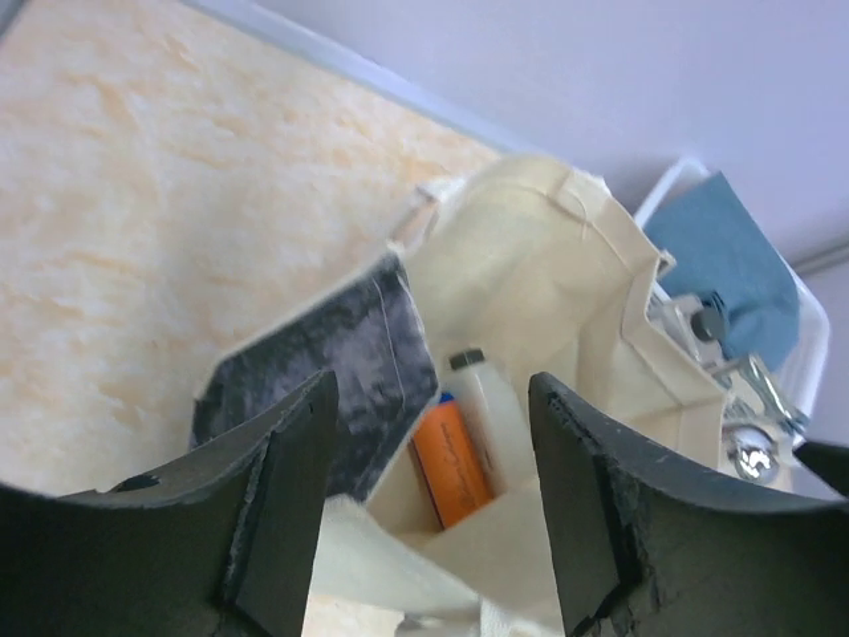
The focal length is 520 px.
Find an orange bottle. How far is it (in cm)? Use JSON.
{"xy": [453, 470], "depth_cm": 48.2}
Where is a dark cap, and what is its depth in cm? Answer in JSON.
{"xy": [467, 357], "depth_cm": 52.3}
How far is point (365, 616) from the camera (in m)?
0.463
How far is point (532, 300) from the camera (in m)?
0.506
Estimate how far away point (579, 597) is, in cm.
10.2
